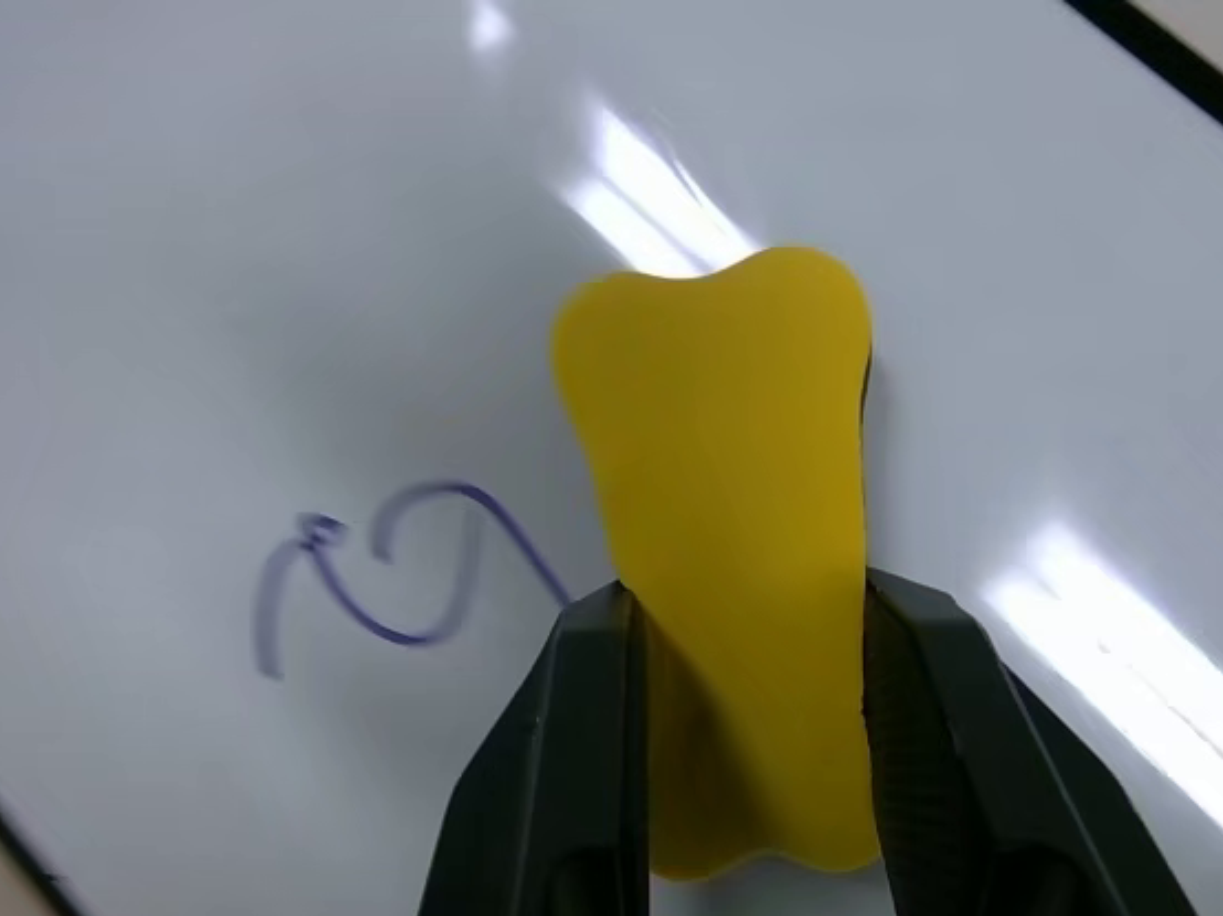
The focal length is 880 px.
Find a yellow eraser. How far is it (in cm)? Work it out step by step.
Location: (714, 387)
Edges: (708, 277), (741, 856)
Apparent size = √((741 − 708)² + (856 − 277)²) = 580 px
Real size ≈ 6.3 cm
Distance = focal length × real size / apparent size = 880 × 6.3 / 580 = 9.6 cm
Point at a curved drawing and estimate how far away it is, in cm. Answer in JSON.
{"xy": [323, 530], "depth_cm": 13.3}
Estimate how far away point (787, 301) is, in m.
0.092
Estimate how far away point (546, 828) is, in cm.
6.3
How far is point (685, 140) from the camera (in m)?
0.123
